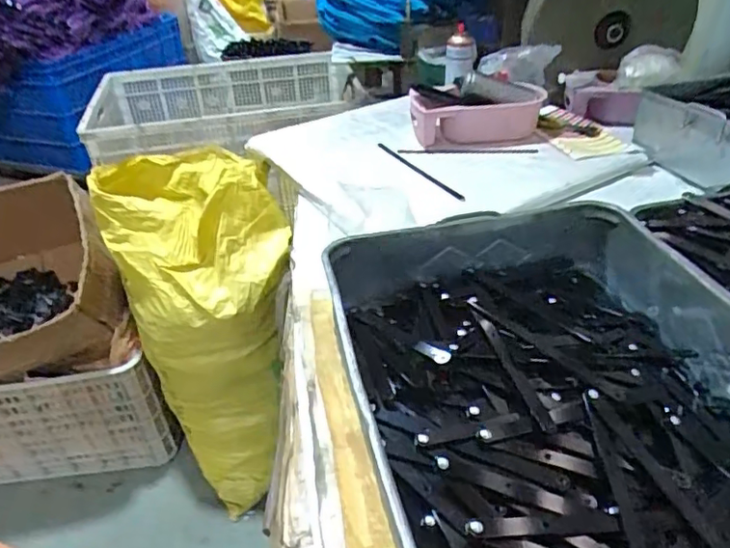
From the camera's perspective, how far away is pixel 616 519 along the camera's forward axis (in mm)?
497

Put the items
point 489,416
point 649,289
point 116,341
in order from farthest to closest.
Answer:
point 116,341
point 649,289
point 489,416

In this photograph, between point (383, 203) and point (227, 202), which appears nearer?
point (227, 202)

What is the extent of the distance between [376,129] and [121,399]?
91.0cm

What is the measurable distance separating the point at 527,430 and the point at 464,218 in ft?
0.947

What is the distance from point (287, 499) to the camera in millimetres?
620

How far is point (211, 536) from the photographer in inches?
55.17

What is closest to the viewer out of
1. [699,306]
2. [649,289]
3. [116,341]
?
[699,306]

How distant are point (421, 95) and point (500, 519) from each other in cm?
96.4

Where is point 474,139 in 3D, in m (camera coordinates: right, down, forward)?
(0.248, -0.303, 1.287)

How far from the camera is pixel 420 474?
526mm

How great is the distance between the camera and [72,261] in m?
1.558

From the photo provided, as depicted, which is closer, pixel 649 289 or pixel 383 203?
pixel 649 289

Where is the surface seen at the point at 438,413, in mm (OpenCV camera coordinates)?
(75, 143, 587)

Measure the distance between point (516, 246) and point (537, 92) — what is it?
0.643 metres

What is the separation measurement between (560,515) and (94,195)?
1.083 metres

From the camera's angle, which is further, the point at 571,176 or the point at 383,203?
the point at 383,203

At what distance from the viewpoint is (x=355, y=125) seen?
1.282 m

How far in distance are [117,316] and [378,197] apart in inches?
27.16

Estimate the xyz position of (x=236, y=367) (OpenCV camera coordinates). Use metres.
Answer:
(-0.282, 0.205, 1.256)

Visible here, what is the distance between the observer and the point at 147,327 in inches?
48.96

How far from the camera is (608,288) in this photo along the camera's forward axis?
77.6cm

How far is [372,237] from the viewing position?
717mm
